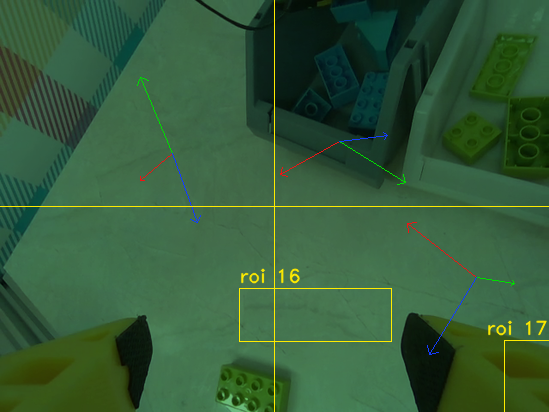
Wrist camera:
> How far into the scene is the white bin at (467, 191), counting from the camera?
About 10.1 inches
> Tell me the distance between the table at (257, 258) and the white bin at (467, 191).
About 8.0 inches
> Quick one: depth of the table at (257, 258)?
About 14.0 inches
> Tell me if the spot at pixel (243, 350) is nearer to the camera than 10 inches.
No
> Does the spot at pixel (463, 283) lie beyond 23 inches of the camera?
No
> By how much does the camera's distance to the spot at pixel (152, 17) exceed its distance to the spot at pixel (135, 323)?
About 22.5 inches
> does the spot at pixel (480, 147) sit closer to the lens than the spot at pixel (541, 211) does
No
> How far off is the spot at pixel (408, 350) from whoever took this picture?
About 3.6 inches
